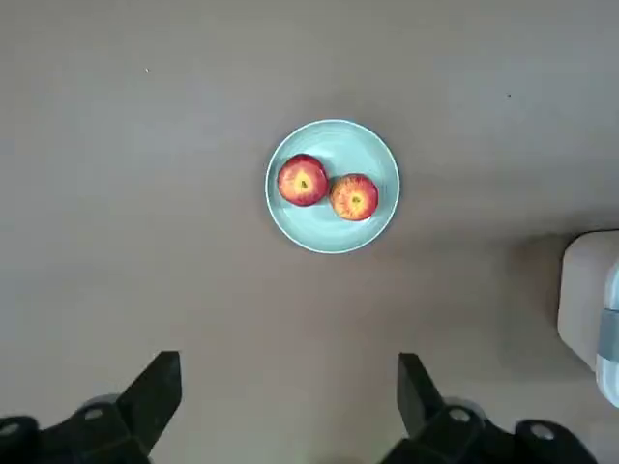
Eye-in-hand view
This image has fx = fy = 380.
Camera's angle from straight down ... 11°
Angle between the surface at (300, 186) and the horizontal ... 1°
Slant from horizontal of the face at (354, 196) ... 5°
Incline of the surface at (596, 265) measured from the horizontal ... 79°
